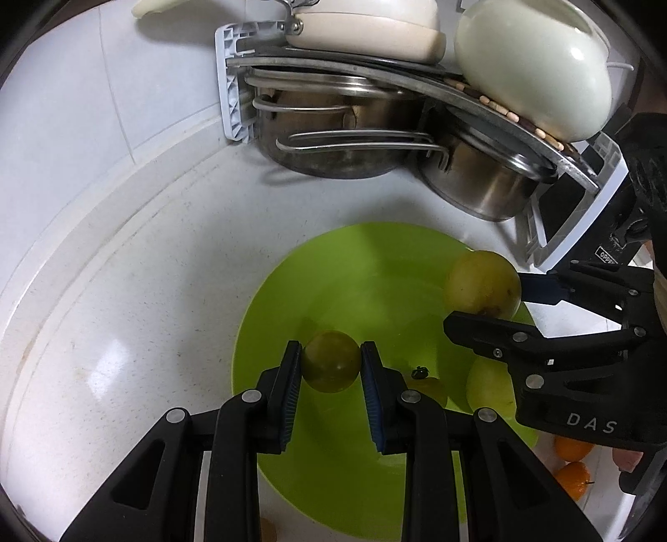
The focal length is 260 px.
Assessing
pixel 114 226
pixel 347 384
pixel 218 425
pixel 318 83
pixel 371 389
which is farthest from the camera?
pixel 114 226

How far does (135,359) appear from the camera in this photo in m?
0.14

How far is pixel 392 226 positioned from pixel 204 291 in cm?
15.4

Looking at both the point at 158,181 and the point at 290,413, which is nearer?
the point at 290,413

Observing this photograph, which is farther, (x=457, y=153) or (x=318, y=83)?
(x=457, y=153)

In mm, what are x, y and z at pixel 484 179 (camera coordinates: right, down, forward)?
(153, -95, 216)

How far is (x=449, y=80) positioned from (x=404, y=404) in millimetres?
243

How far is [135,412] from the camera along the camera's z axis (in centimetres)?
11.5

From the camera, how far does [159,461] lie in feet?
0.14

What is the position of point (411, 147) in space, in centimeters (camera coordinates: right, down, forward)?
(6.9, -11.1, 20.2)

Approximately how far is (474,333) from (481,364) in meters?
0.03

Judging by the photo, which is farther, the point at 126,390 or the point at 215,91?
the point at 215,91

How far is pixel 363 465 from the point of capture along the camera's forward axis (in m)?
0.11

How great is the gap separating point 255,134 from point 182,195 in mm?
131

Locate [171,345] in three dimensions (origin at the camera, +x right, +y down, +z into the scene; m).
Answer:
(-0.113, 0.051, 0.148)

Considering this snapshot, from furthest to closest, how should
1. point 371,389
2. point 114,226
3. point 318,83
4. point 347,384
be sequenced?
point 114,226, point 318,83, point 347,384, point 371,389

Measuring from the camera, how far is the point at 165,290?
0.563ft

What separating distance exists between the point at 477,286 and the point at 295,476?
0.14 m

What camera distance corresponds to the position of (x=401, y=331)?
166mm

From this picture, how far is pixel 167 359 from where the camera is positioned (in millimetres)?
142

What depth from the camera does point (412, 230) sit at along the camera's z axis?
200mm

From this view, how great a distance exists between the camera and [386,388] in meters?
0.08

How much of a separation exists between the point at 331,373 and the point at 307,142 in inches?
6.29
